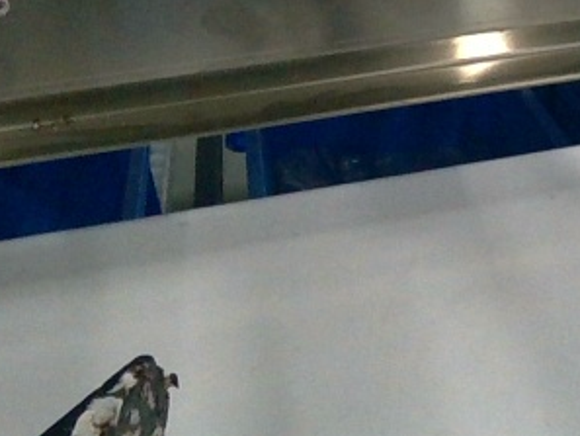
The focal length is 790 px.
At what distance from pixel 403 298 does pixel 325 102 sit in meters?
0.103

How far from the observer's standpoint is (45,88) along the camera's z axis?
1.124 feet

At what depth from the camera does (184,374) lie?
0.373 metres

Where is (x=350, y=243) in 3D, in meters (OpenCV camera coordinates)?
(0.032, 0.013, 0.414)

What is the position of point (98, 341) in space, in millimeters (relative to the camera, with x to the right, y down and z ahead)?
(-88, 58, 394)

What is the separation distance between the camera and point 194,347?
0.382m

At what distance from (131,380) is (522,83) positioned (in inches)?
11.67

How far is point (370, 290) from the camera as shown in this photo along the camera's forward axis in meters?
0.390

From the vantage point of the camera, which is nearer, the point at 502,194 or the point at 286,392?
the point at 286,392

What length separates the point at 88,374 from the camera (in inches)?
15.01

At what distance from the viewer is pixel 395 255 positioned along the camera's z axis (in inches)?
15.91

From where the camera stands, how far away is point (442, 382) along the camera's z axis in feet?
1.140

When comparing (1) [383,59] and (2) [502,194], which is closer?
(1) [383,59]

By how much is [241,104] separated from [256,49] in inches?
1.12

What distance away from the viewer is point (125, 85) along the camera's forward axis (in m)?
0.346

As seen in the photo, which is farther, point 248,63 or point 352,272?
point 352,272

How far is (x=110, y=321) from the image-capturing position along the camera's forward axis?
1.315 feet

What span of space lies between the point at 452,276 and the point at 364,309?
0.155 feet

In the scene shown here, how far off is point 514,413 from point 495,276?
0.077m

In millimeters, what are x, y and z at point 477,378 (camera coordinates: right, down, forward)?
(84, 72, 346)
